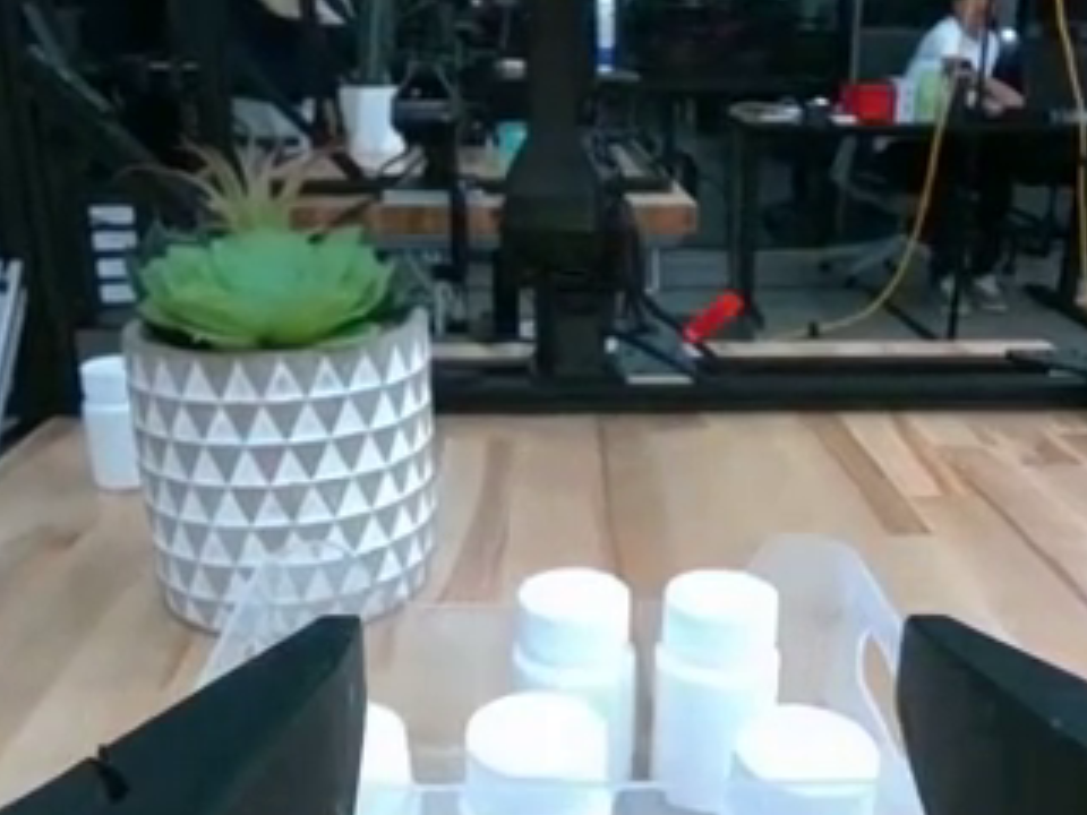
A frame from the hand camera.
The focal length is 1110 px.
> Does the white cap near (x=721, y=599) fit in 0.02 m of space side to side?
no
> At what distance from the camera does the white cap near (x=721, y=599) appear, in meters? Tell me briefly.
0.334 m or so.
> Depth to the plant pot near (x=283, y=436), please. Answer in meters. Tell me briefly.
It's 0.437 m away.
